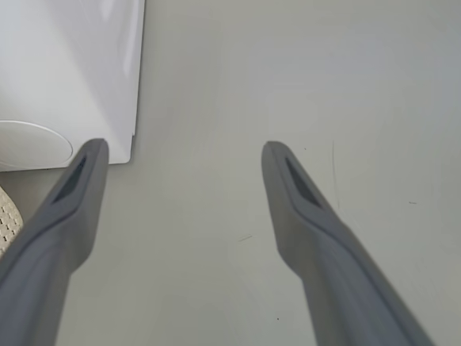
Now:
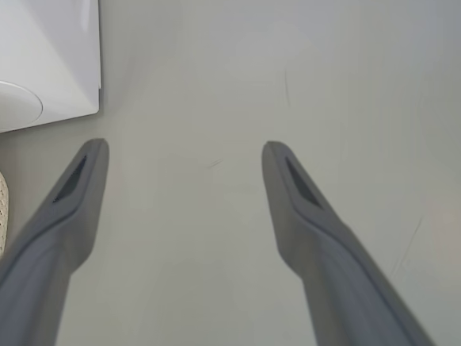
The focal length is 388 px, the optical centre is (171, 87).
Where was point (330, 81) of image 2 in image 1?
[387, 163]
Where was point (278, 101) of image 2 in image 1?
[327, 178]
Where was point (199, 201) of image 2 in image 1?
[228, 283]
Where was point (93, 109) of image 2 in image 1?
[125, 158]
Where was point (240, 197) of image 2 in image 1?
[276, 285]
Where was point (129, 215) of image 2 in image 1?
[150, 286]
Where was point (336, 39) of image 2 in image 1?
[396, 115]
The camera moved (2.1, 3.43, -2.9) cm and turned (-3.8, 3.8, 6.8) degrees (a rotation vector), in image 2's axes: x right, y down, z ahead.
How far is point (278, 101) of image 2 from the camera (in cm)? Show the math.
Match in image 1: (327, 178)
Lens distortion: small
Without the rotation = (327, 178) rotated by (3.8, -3.8, -6.8) degrees = (304, 133)
Parallax in y = 133 − 101 = 32 px
Pixels from centre = 133 − 87 = 46 px
Depth = (focal length × move down − pixels from centre × move ahead) / parallax = (388 × 3.43 − 46 × (-2.9)) / 32 = (1330.84 − (-133.4)) / 32 = 1464.24 / 32 = 45.8 cm
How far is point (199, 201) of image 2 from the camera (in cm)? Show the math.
Match in image 1: (228, 283)
Lens distortion: small
Without the rotation = (228, 283) rotated by (3.8, -3.8, -6.8) degrees = (221, 244)
Parallax in y = 244 − 201 = 43 px
Pixels from centre = 244 − 87 = 157 px
Depth = (focal length × move down − pixels from centre × move ahead) / parallax = (388 × 3.43 − 157 × (-2.9)) / 43 = (1330.84 − (-455.3)) / 43 = 1786.14 / 43 = 41.5 cm
